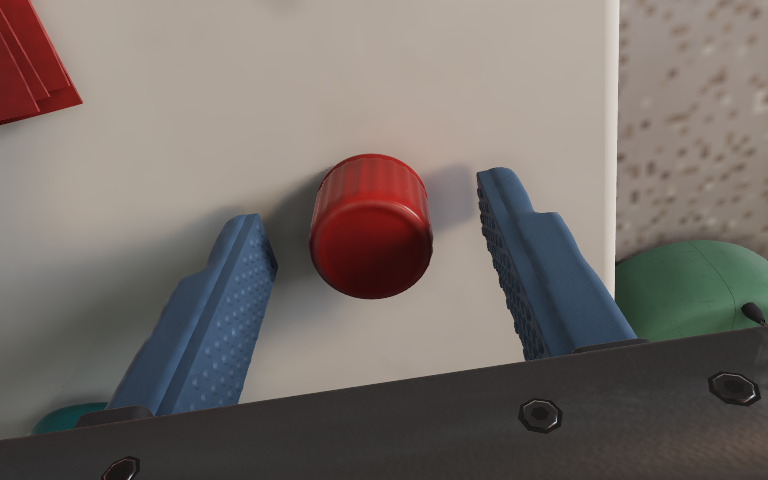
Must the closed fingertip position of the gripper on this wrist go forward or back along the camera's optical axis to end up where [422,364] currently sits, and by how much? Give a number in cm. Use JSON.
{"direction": "forward", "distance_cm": 4.9}

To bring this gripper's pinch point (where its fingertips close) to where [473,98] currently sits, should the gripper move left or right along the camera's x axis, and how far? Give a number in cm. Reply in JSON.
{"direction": "right", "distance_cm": 2.9}

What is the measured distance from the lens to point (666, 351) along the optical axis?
6.2 centimetres

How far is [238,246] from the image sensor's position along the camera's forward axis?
0.441 feet

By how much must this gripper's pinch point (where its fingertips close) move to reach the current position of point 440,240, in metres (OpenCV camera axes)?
(0.022, 0.006, 0.019)

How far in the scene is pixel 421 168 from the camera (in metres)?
0.158

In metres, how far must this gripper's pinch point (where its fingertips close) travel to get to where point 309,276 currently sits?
0.039

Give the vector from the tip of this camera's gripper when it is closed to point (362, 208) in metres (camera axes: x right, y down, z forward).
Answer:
(-0.002, -0.003, -0.019)

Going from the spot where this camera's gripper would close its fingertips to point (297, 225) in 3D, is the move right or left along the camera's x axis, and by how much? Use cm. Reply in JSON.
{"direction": "left", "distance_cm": 2.5}

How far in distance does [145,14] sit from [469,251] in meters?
0.118

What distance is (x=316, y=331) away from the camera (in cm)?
19.2

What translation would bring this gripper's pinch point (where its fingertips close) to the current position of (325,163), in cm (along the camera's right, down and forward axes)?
(-1.4, -1.8, 0.4)

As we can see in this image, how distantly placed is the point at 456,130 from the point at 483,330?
0.260 feet

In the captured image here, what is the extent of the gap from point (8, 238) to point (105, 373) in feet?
0.210

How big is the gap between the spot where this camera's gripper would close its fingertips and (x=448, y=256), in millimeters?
36

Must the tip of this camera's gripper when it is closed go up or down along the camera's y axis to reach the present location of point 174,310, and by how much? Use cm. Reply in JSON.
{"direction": "down", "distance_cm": 2.1}

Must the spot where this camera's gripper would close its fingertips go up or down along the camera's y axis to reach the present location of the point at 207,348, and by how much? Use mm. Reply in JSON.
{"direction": "down", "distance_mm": 27}

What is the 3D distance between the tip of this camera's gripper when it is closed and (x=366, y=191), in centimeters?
2.0

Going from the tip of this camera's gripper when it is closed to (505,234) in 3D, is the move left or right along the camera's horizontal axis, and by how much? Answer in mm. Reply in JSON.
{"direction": "right", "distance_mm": 30}

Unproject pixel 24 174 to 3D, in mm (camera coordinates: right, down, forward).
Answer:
(-110, -20, 158)
